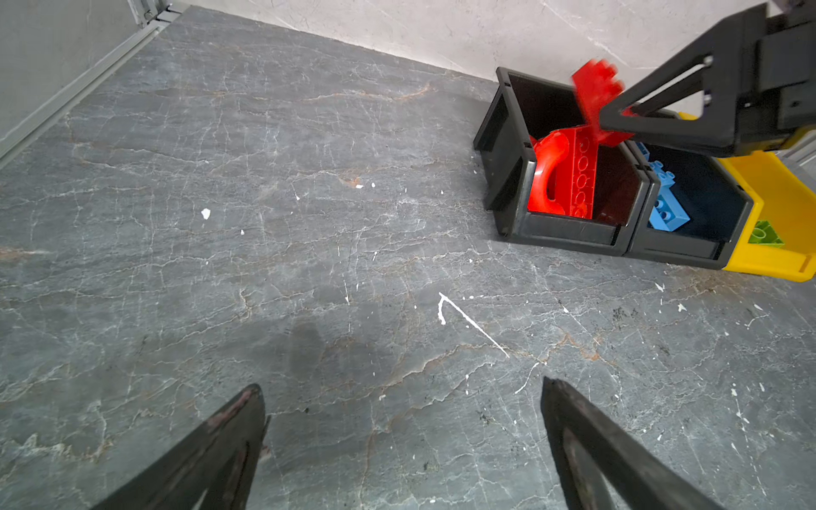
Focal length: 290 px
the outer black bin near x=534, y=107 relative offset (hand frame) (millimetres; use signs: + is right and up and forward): 154, 69, 305
